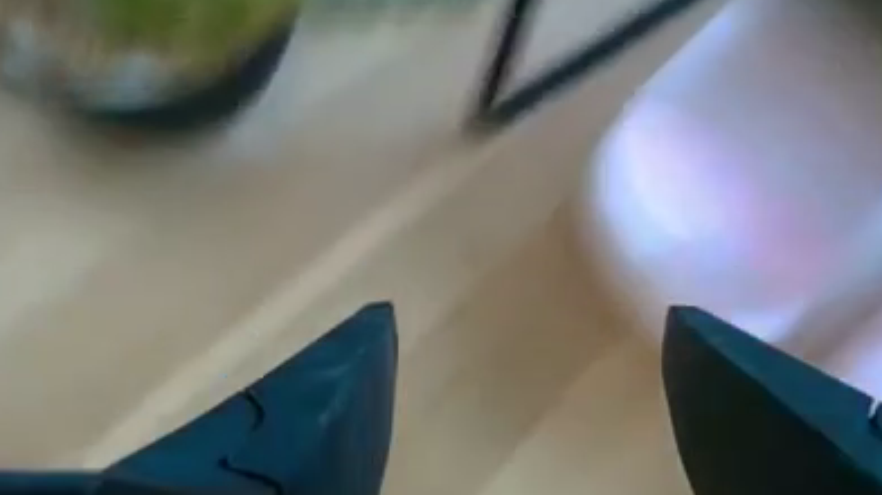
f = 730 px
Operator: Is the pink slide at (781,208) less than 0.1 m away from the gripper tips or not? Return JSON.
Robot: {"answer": false}
